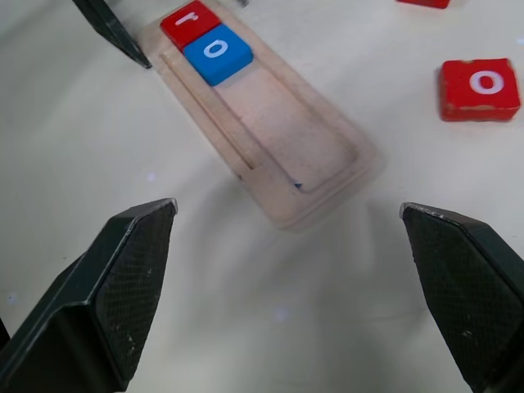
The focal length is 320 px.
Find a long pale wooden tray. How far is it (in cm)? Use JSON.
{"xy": [293, 149], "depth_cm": 16.0}
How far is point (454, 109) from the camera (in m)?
0.145
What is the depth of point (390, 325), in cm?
11.7
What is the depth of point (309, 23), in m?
0.197
